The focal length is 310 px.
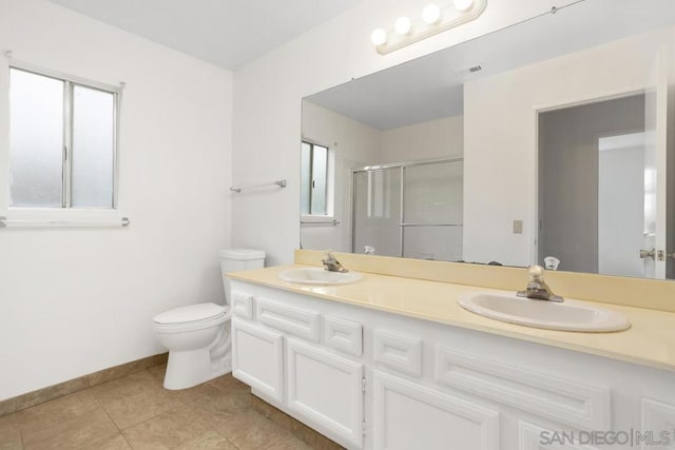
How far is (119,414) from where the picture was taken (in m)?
1.74

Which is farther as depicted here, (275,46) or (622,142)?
(275,46)

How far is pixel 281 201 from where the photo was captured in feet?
7.64

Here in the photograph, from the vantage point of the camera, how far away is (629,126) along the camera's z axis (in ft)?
3.74

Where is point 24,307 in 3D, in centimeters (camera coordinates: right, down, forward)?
(-179, 47, 179)

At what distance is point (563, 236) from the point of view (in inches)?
49.5

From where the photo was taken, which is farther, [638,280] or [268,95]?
[268,95]

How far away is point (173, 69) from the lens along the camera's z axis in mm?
2393

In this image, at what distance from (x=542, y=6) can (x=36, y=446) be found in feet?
9.97

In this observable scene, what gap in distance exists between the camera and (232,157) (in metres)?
2.76

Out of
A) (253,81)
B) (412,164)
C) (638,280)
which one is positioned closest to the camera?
(638,280)

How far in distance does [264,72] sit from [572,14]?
1.98 metres

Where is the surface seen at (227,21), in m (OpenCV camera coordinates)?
(-0.72, -1.34, 2.05)

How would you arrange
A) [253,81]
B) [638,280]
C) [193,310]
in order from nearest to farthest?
[638,280]
[193,310]
[253,81]

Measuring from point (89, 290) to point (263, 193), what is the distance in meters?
1.30

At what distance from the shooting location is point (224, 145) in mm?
2729

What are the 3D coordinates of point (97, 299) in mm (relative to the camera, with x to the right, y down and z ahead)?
(-1580, 493, 2055)

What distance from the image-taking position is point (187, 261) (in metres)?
2.49

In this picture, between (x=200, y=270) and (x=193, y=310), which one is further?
(x=200, y=270)

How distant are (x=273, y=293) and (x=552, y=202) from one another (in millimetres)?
1284

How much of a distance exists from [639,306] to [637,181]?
0.44 meters

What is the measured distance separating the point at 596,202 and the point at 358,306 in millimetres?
993

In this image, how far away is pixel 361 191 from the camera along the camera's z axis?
75.9 inches
